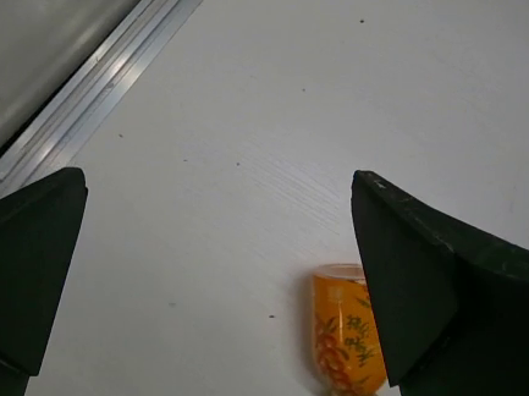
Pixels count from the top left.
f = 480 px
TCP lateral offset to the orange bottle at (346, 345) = 3 in to the right.
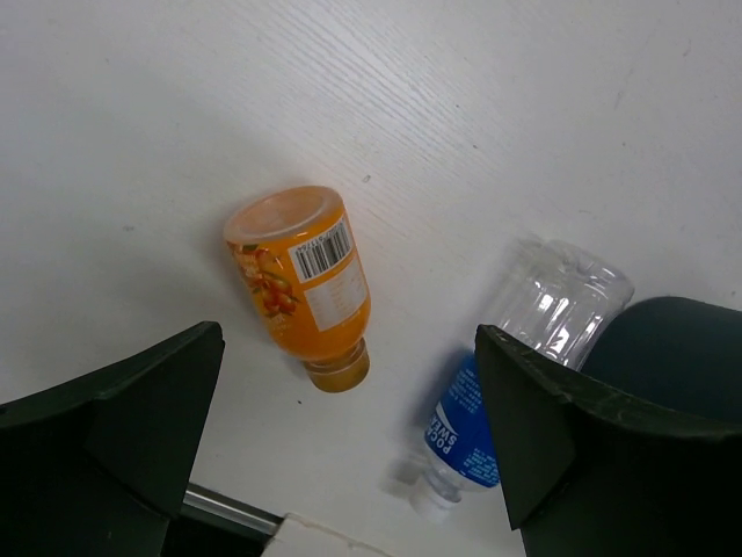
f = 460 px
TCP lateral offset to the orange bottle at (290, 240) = 1 in to the left.
